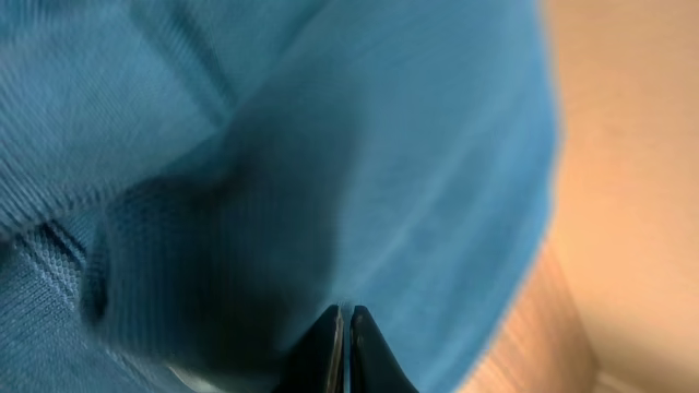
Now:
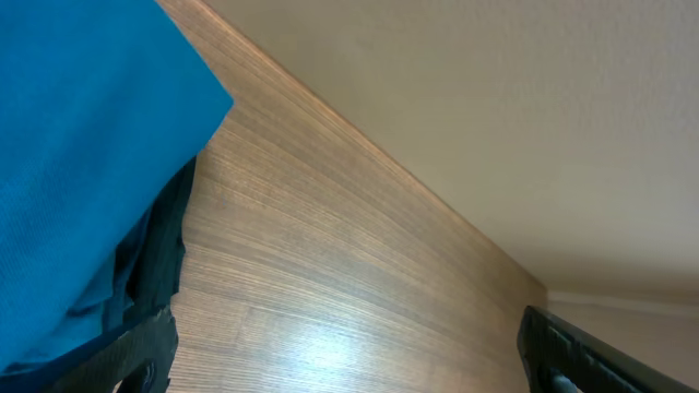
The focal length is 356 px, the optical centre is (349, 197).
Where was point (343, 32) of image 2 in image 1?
[600, 109]
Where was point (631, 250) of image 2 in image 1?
out of view
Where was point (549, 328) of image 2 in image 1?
on the gripper
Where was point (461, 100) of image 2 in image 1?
[676, 205]
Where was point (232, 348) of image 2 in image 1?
hidden
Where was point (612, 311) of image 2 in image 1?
out of view
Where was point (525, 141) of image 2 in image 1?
out of view
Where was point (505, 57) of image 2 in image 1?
out of view
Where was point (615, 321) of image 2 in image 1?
out of view
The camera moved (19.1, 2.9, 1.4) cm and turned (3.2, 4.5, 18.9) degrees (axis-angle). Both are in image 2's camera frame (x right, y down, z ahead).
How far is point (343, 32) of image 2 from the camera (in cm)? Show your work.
In image 1: (600, 109)
Lens distortion: small
Corrected for the turn = (600, 109) rotated by (-3.2, -4.5, -18.9) degrees = (521, 66)
Shift in x = 521 − 343 = 178 px
Pixels from centre = 521 − 349 = 172 px
Depth = (focal length × move right − pixels from centre × move ahead) / shift = (356 × 19.1 − 172 × 1.4) / 178 = (6799.6 − 240.8) / 178 = 6558.8 / 178 = 36.8 cm
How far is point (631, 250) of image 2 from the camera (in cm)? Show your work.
In image 1: out of view, so can't triangulate
Estimated depth ≈ 63.3 cm
